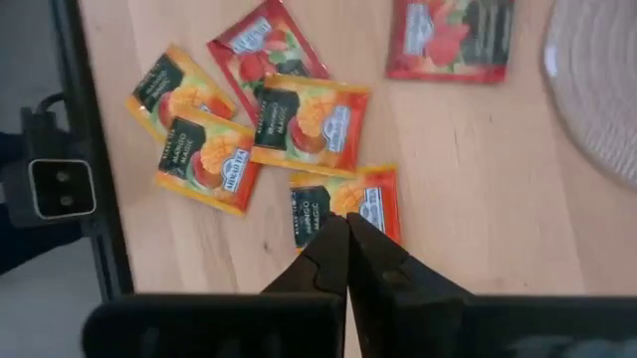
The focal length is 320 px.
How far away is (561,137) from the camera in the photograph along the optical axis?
0.668 ft

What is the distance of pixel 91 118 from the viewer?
268 millimetres

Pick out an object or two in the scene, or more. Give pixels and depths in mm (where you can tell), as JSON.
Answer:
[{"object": "orange tea bags", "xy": [306, 121], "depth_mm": 231}, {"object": "orange sachet", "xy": [344, 205]}, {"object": "round mat", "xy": [597, 89], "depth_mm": 195}]

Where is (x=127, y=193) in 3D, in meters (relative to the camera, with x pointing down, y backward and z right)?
(0.013, -0.267, -0.157)

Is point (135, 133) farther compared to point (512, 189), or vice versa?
point (135, 133)

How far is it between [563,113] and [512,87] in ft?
0.11

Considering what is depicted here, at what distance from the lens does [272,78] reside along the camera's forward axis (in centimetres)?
23.5

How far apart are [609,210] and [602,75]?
83 millimetres

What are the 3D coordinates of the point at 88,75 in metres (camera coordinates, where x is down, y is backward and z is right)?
(-0.086, -0.271, -0.193)

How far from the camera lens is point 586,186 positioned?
0.20 metres

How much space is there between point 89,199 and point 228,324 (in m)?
0.27

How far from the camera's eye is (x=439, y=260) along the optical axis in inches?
8.68

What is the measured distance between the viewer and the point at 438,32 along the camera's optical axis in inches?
8.38

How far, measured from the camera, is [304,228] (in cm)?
23.6

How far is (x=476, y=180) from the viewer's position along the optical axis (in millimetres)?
214

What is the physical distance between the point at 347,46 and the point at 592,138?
0.17 metres

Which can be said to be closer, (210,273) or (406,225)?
(406,225)

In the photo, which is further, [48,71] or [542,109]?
[48,71]
